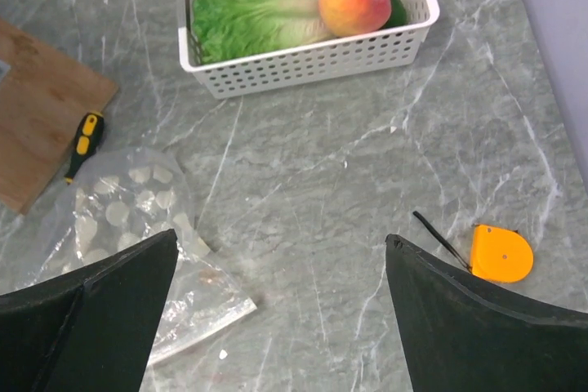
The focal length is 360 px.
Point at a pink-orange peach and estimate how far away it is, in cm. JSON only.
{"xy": [353, 16], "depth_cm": 37.1}
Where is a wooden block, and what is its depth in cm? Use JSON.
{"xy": [6, 146], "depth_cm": 50.2}
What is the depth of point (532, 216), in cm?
39.4
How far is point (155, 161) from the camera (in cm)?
47.4
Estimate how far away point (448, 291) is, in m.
0.087
